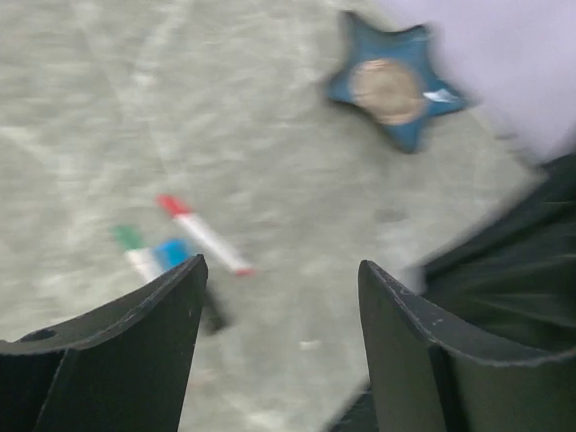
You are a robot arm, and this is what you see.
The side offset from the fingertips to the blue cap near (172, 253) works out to 0.128 meters to the left.
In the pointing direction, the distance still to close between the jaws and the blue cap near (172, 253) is 0.151 meters.
